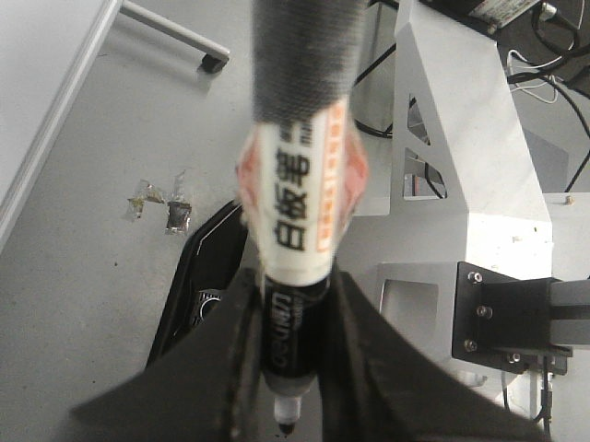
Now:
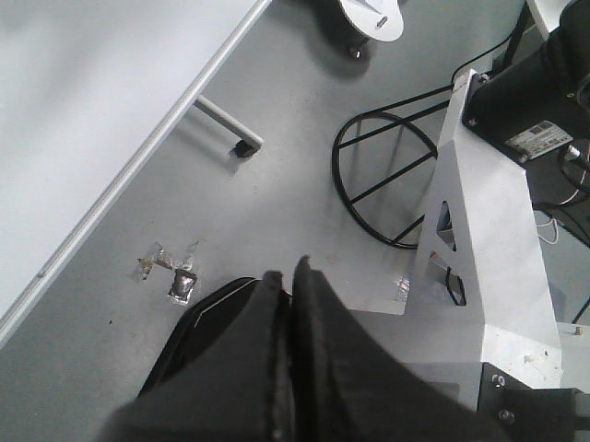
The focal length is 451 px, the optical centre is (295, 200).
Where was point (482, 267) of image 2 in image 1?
[459, 157]
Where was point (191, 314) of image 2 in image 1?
[192, 243]
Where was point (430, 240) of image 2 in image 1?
[402, 137]
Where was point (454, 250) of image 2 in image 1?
[427, 143]
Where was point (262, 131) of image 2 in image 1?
[227, 39]
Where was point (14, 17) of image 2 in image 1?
out of view
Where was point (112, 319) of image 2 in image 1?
[116, 261]
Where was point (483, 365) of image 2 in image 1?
[458, 265]
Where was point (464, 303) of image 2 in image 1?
[445, 195]
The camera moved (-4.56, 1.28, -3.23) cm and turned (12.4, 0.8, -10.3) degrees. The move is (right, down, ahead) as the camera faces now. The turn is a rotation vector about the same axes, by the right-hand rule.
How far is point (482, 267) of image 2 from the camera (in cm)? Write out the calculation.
Same point in image 1: (459, 157)
Lens distortion: small
Corrected for the turn = (459, 157) rotated by (-12.4, -0.8, 10.3) degrees = (450, 284)
Disparity in x = 450 - 482 = -32 px
Pixels from centre = 450 - 295 = 155 px
Depth = (focal length × move right - pixels from centre × move ahead) / disparity = (451 × (-4.56) - 155 × (-3.23)) / (-32) = (-2056.56 - (-500.65)) / (-32) = -1555.91 / (-32) = 48.6 cm
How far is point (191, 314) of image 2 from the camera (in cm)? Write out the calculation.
Same point in image 1: (192, 243)
Lens distortion: small
Corrected for the turn = (192, 243) rotated by (-12.4, -0.8, 10.3) degrees = (166, 324)
Disparity in x = 166 - 191 = -25 px
Pixels from centre = 166 - 295 = -129 px
Depth = (focal length × move right - pixels from centre × move ahead) / disparity = (451 × (-4.56) - (-129) × (-3.23)) / (-25) = (-2056.56 - 416.67) / (-25) = -2473.23 / (-25) = 98.9 cm
